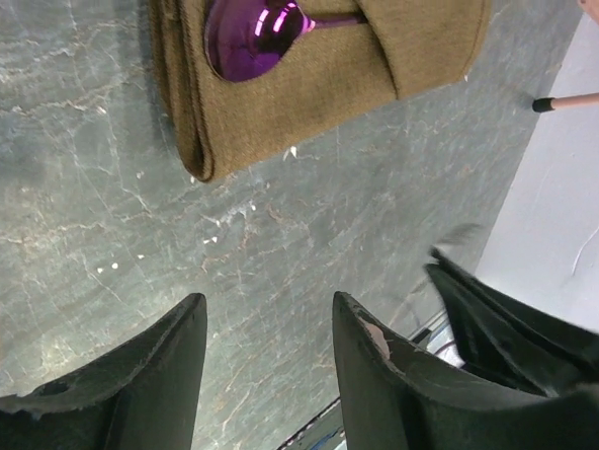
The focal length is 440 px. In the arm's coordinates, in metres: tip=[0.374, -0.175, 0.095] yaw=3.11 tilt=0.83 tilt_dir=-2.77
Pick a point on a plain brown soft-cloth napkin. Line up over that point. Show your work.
Plain brown soft-cloth napkin: at (350, 68)
Spot straight below the gripper: (133, 212)
Error right in the image ≈ 0.131 m
Error up in the image ≈ 0.046 m
Image right, in the arm's axes = (cos(yaw), sin(yaw)) = (cos(3.11), sin(3.11)) = (-1.000, 0.032)
Image up, in the arm's axes = (-sin(yaw), cos(yaw)) = (-0.032, -1.000)
Move = error right × image right + error up × image up = 0.131 × (-1.000, 0.032) + 0.046 × (-0.032, -1.000) = (-0.132, -0.042) m
Target = tip + move = (0.374, -0.175) + (-0.132, -0.042) = (0.242, -0.217) m
Distance to move = √((-0.132)² + (-0.042)²) = 0.139 m
Already lined up (within 0.02 m)? 0.139 ≥ 0.02, so no
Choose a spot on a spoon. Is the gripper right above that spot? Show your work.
Spoon: at (252, 30)
Spot straight below the gripper: (133, 212)
Error right in the image ≈ 0.049 m
Error up in the image ≈ 0.073 m
Image right, in the arm's axes = (cos(yaw), sin(yaw)) = (cos(3.11), sin(3.11)) = (-1.000, 0.032)
Image up, in the arm's axes = (-sin(yaw), cos(yaw)) = (-0.032, -1.000)
Move = error right × image right + error up × image up = 0.049 × (-1.000, 0.032) + 0.073 × (-0.032, -1.000) = (-0.051, -0.071) m
Target = tip + move = (0.374, -0.175) + (-0.051, -0.071) = (0.323, -0.246) m
Distance to move = √((-0.051)² + (-0.071)²) = 0.087 m
Lined up (within 0.02 m)? 0.087 ≥ 0.02, so no
